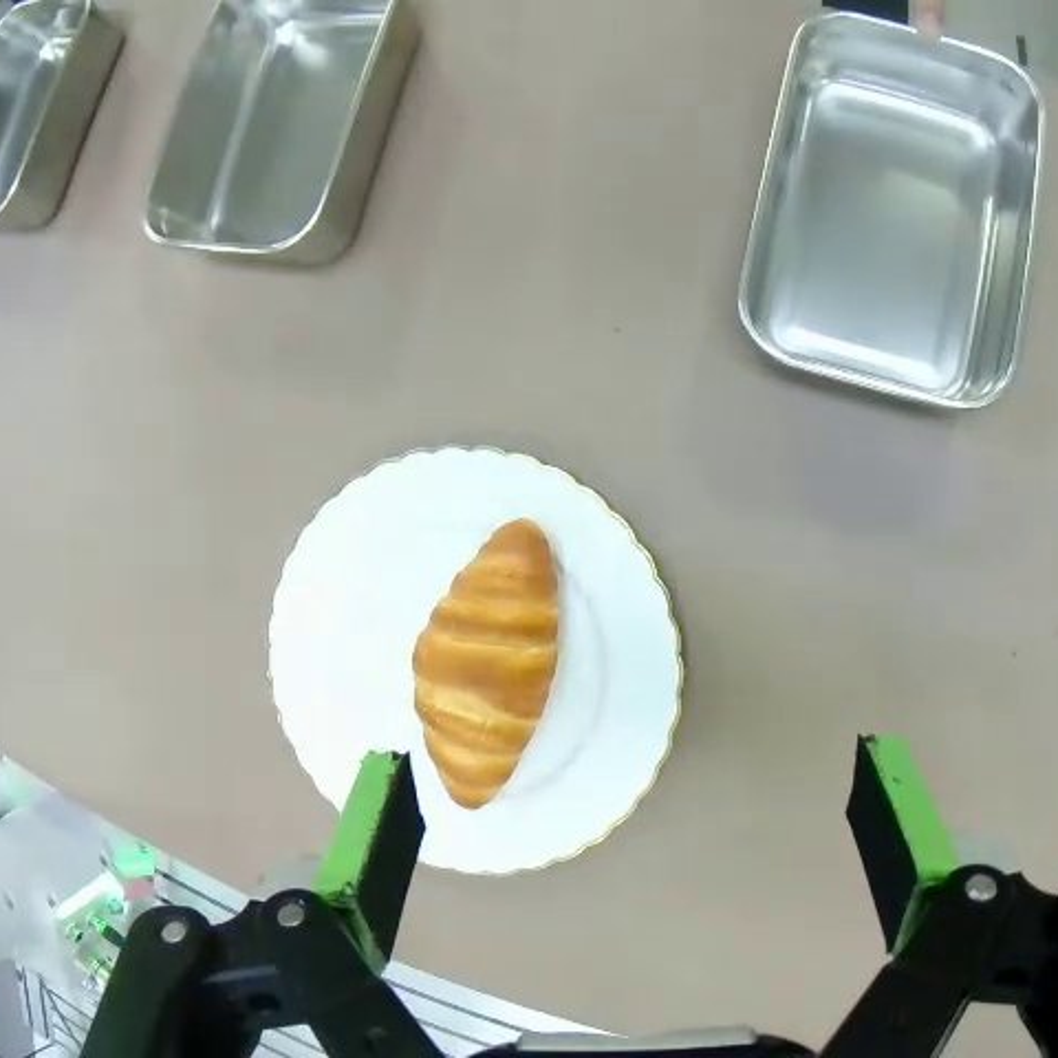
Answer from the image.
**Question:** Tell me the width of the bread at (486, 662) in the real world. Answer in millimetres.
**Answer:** 65

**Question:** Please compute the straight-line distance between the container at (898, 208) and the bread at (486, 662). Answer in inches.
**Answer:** 12.1

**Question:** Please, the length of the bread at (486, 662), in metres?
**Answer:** 0.127

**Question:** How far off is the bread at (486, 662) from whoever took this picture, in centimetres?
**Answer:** 36.3

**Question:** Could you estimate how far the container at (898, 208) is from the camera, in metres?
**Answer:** 0.363

